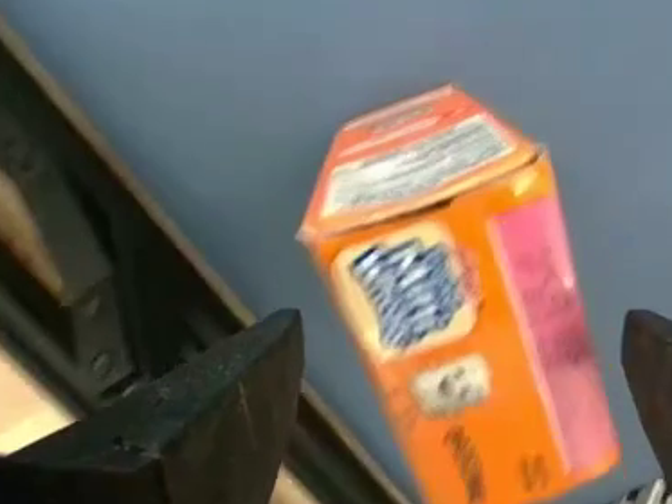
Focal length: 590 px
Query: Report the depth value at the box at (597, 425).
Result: about 0.111 metres
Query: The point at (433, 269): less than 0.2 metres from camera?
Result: yes
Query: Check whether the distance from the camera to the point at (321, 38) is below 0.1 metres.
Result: no
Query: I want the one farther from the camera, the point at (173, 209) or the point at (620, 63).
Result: the point at (173, 209)
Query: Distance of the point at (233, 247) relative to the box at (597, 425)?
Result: about 0.166 metres
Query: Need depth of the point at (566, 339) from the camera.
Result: about 0.104 metres
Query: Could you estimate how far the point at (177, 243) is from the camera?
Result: about 0.241 metres
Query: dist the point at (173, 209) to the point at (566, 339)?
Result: about 0.176 metres
